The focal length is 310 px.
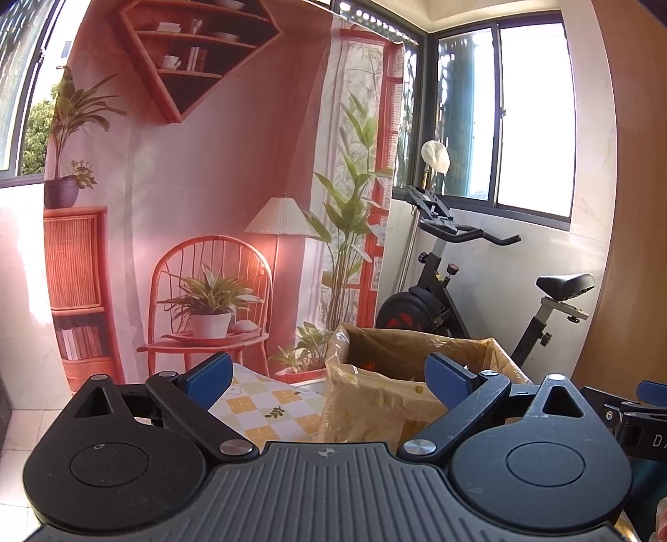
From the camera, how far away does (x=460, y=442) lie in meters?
0.064

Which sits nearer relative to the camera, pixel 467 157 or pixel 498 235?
pixel 498 235

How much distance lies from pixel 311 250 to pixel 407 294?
0.633 m

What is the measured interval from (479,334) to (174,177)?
59.35 inches

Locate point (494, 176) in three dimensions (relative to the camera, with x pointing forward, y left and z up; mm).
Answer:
(1445, -905, 572)

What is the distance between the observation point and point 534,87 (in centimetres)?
113.7

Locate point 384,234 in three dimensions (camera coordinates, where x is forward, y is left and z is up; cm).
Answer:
(126.2, -23.5, 19.3)

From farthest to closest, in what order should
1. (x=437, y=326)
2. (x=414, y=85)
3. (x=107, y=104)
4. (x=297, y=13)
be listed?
(x=414, y=85) → (x=437, y=326) → (x=297, y=13) → (x=107, y=104)

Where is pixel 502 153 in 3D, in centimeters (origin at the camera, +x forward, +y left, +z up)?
(140.5, -95.7, 70.2)

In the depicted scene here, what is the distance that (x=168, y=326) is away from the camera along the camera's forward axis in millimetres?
868

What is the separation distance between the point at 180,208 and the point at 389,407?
29.25 inches

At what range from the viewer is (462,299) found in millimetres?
1559

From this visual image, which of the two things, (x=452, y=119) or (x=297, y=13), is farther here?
(x=452, y=119)

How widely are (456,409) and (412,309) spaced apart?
1443 mm

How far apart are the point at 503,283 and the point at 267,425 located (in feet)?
4.159

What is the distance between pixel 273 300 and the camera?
1.049m

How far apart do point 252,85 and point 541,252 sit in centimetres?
131.8

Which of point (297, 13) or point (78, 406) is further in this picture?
point (297, 13)

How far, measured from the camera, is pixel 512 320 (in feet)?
4.262

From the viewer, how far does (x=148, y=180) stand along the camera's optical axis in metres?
0.717

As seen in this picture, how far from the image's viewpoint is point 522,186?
133.8 centimetres

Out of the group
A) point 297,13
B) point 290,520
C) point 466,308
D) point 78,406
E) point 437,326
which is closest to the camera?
point 290,520

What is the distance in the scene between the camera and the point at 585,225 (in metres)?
0.958
